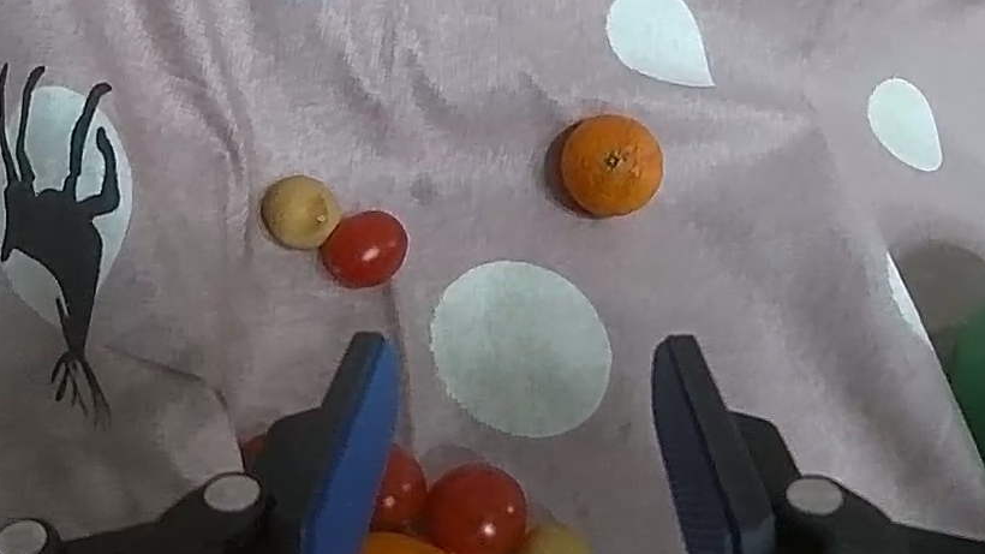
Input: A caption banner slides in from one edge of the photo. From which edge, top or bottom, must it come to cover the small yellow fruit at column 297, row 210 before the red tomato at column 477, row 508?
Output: top
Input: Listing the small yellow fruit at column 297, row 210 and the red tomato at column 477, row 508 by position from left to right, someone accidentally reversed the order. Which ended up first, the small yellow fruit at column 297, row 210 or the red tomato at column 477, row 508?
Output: the red tomato
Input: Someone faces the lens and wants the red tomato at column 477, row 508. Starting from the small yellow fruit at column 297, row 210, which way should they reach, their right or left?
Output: left
